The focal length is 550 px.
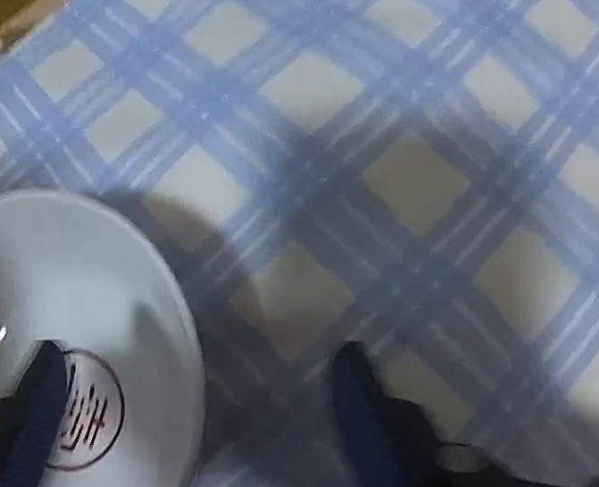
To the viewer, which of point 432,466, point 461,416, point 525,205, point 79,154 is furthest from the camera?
point 79,154

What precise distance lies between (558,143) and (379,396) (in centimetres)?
13.4

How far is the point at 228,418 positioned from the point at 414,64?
142mm

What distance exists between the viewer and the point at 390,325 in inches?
6.58

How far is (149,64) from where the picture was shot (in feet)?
0.700

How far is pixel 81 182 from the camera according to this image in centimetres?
19.7

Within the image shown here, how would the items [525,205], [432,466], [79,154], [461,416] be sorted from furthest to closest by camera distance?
[79,154] → [525,205] → [461,416] → [432,466]

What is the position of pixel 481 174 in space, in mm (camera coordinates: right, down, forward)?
(64, -23, 183)

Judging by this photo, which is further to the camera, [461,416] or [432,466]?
[461,416]

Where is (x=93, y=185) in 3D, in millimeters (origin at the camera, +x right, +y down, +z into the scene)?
(-77, -22, 195)

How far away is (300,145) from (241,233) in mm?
37

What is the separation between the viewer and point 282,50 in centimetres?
20.6

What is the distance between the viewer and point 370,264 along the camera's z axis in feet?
0.569

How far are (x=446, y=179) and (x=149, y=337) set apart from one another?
0.110m

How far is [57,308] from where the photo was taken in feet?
0.533

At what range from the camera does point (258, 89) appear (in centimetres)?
19.9

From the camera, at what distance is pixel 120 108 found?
20.8cm

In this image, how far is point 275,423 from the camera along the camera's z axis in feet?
0.525

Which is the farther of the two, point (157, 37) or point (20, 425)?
point (157, 37)

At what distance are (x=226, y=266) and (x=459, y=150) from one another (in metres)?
0.090

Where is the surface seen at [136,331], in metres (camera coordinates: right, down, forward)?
(-0.049, 0.027, 0.163)

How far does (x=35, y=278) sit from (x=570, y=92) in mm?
206

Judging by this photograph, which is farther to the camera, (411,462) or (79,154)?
(79,154)
